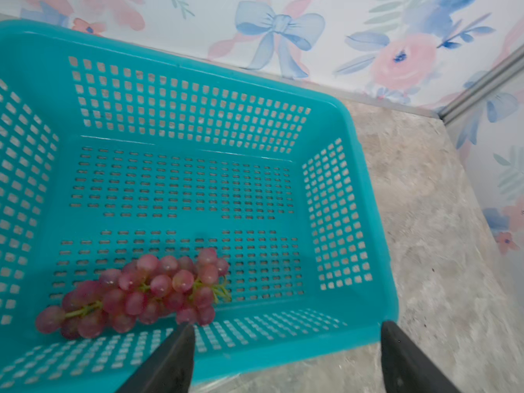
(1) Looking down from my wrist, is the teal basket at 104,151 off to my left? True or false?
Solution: True
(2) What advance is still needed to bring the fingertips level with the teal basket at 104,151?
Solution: 21.6 centimeters
